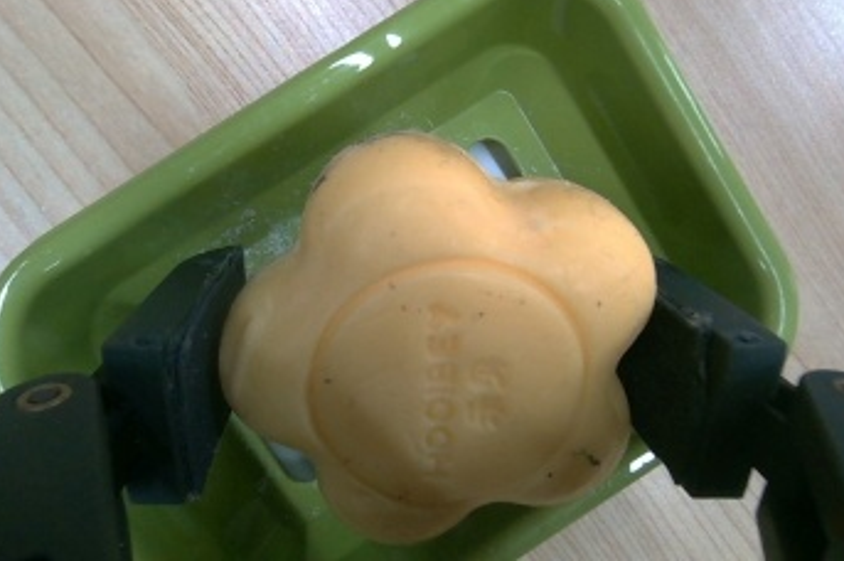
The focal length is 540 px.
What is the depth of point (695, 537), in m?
0.132
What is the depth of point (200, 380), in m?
0.072
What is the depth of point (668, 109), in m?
0.091
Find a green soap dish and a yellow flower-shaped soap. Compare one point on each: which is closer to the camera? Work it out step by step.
Green soap dish: at (520, 65), depth: about 11.0 cm
Yellow flower-shaped soap: at (426, 338), depth: about 6.4 cm
Depths: 6.4 < 11.0
Closer to the camera: yellow flower-shaped soap
